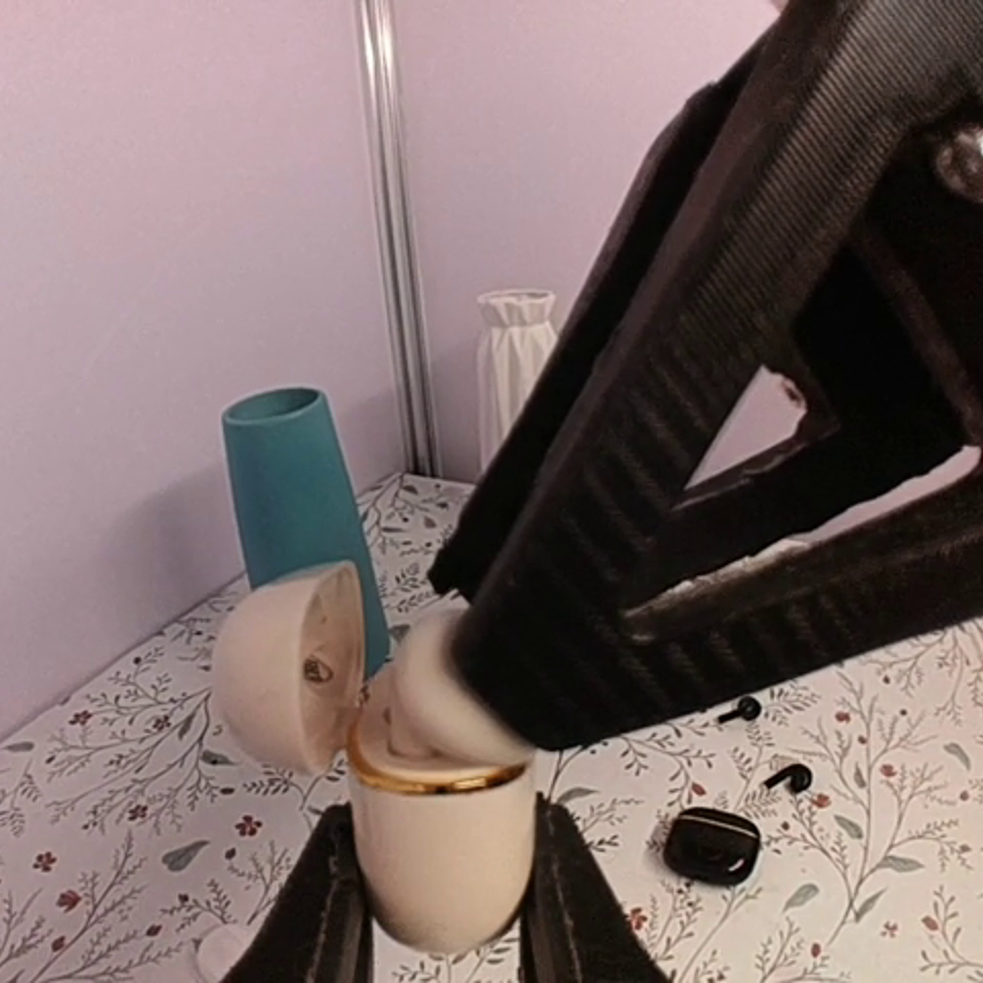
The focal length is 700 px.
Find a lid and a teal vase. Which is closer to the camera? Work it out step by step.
Lid: pixel (289, 650), depth ≈ 7.2 cm
Teal vase: pixel (293, 496), depth ≈ 44.5 cm
Comparison: 7.2 < 44.5
Answer: lid
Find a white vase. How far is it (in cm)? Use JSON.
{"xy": [517, 343], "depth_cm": 59.0}
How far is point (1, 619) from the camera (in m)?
0.458
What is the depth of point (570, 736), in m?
0.062
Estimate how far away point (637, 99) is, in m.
0.591
